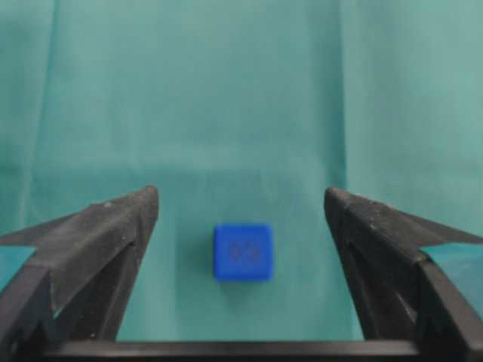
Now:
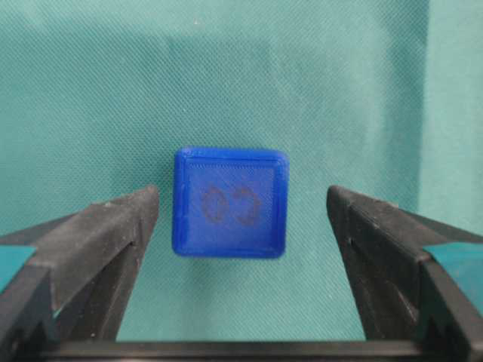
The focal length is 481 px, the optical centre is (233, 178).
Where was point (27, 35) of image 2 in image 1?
[131, 172]
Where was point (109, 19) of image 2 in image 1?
[175, 163]
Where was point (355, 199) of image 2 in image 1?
on the gripper
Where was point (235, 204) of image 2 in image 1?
[245, 251]
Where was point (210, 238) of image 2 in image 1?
[233, 269]
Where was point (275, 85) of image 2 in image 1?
[265, 195]
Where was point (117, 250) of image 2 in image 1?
on the gripper
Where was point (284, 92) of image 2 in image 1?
[270, 198]
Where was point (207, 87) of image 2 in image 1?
[228, 197]
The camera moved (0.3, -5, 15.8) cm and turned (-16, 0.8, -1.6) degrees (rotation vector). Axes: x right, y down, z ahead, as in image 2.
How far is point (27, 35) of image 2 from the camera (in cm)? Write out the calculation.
Match in image 1: (131, 172)
Lens distortion: small
Corrected for the turn = (131, 172) rotated by (16, -0.8, 1.6) degrees = (121, 30)
Disparity in x = 121 - 27 = 94 px
Pixels from centre = 121 - 233 = -112 px
Depth = (focal length * move right - pixels from centre * move ahead) / disparity = (481 * 0.3 - (-112) * 15.8) / 94 = (144.3 - (-1769.6)) / 94 = 1913.9 / 94 = 20.4 cm
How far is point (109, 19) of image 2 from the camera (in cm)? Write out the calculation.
Match in image 1: (175, 163)
Lens distortion: small
Corrected for the turn = (175, 163) rotated by (16, -0.8, 1.6) degrees = (167, 22)
Disparity in x = 167 - 109 = 58 px
Pixels from centre = 167 - 233 = -66 px
Depth = (focal length * move right - pixels from centre * move ahead) / disparity = (481 * 0.3 - (-66) * 15.8) / 58 = (144.3 - (-1042.8)) / 58 = 1187.1 / 58 = 20.5 cm
